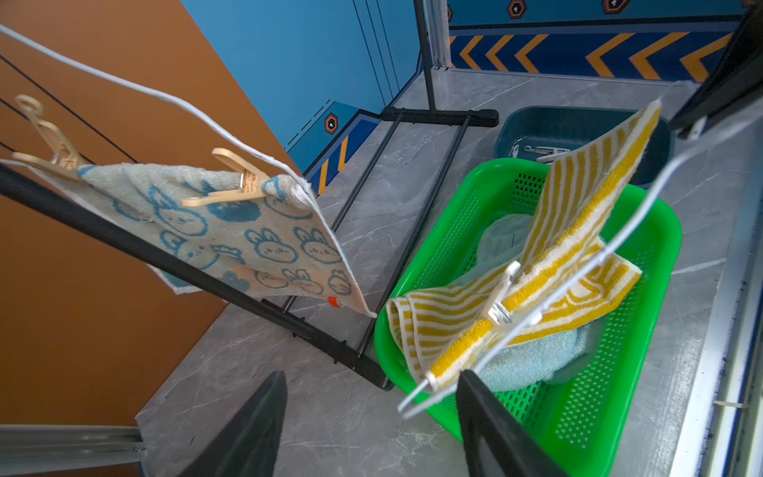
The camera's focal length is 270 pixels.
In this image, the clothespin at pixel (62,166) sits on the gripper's left.
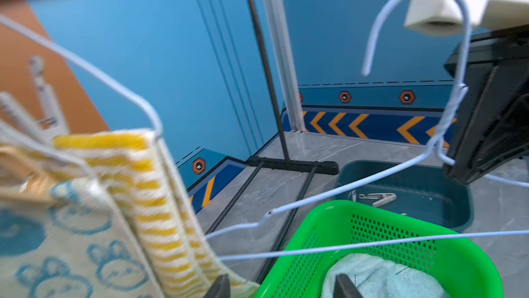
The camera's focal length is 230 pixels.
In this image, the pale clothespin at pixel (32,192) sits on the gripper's left.
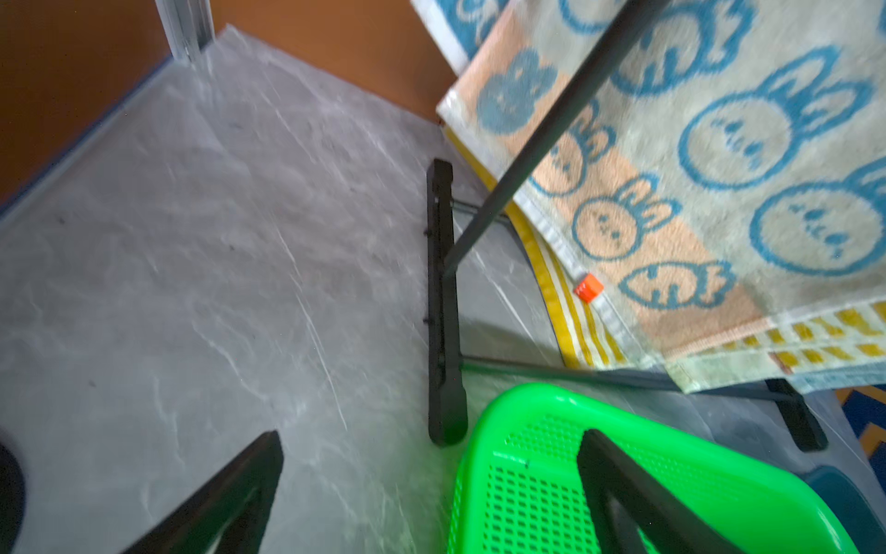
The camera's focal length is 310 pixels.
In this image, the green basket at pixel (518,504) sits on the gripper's right.
